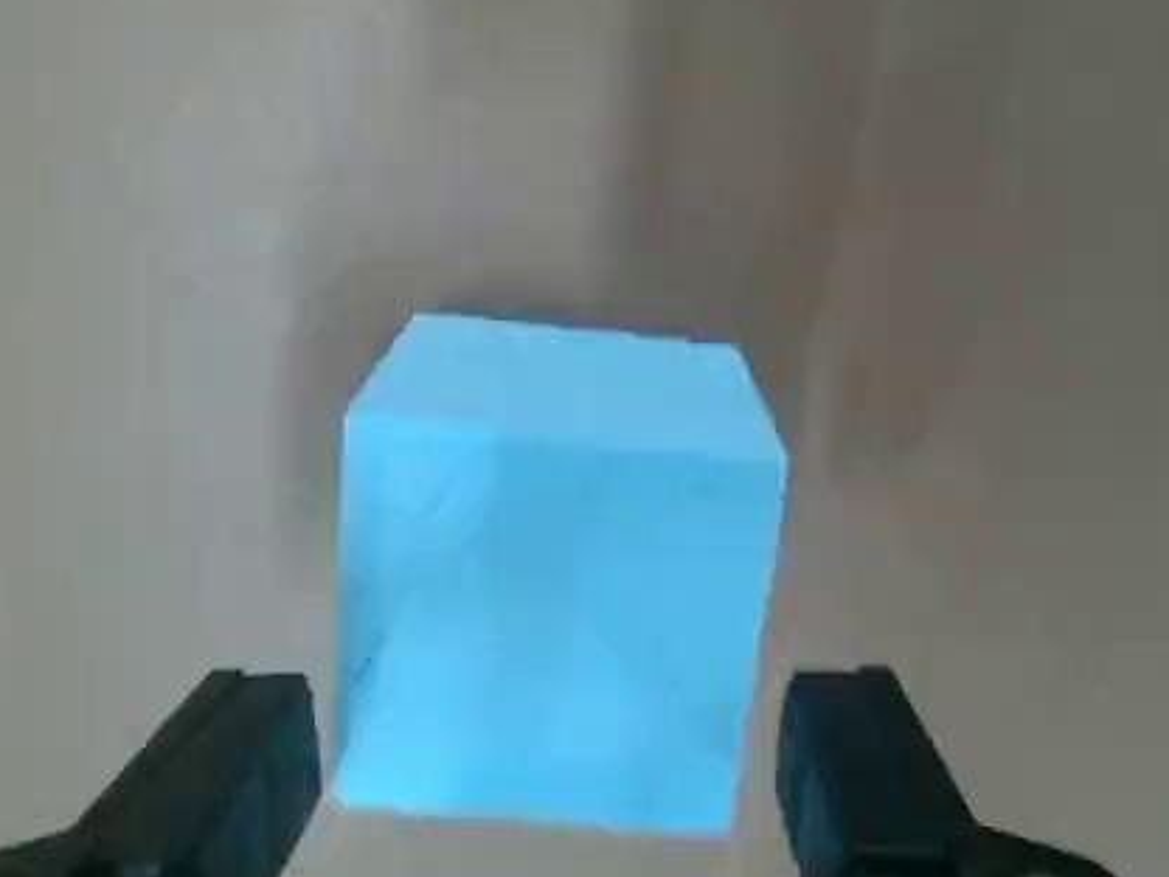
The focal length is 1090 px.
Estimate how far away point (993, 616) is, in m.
0.219
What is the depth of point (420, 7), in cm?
18.4
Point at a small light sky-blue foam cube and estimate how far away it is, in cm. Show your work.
Position in the image: (557, 510)
Opposite edges: (337, 558), (769, 589)
Apparent size = sqrt((769 - 337)^2 + (589 - 558)^2) = 433 px
Actual size ≈ 6.0 cm
Distance from the camera = focal length * actual size / apparent size = 1090 * 6.0 / 433 = 15.1 cm
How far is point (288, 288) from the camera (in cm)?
19.6
